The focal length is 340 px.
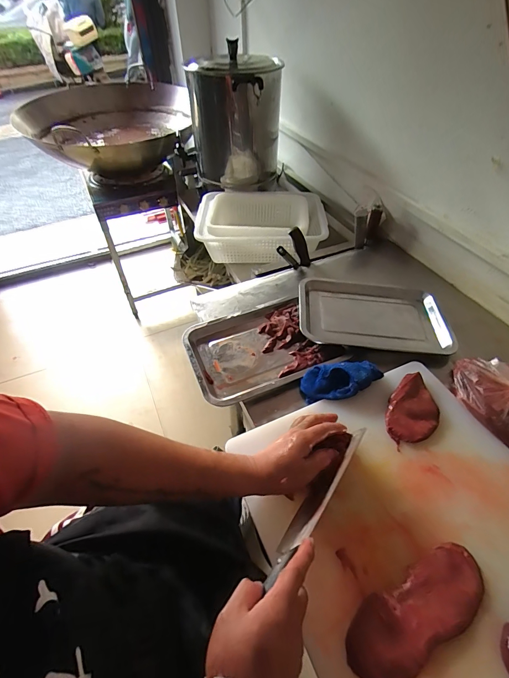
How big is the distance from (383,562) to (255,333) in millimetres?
438

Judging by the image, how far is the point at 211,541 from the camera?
50.6 centimetres

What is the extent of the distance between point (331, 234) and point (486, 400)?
23.61 inches

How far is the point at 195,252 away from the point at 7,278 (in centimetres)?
148.5

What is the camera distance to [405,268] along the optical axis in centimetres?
90.7

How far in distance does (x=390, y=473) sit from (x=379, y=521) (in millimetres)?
70

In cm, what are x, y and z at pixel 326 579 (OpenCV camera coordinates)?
(8.7, 29.4, 41.3)

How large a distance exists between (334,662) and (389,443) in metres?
0.278

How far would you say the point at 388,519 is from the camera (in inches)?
18.07

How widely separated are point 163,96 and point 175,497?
1.926 meters

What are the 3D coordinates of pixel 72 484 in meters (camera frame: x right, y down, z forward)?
(-0.188, 0.151, 0.350)

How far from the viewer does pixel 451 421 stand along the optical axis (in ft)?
1.801

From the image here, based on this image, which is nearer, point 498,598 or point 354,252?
point 498,598

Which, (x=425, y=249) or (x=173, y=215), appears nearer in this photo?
(x=425, y=249)

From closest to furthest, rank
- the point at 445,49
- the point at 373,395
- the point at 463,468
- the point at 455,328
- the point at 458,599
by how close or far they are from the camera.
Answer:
the point at 458,599, the point at 463,468, the point at 373,395, the point at 455,328, the point at 445,49

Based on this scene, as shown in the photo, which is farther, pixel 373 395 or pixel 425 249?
pixel 425 249

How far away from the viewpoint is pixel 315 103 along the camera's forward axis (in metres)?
1.215

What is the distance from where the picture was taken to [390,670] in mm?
356

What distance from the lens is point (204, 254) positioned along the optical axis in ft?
4.276

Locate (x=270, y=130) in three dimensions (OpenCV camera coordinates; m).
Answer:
(0.054, -0.693, 1.124)

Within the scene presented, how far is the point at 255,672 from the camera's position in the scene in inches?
10.96

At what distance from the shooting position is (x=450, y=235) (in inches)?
30.55

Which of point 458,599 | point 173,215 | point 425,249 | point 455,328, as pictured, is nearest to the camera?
point 458,599
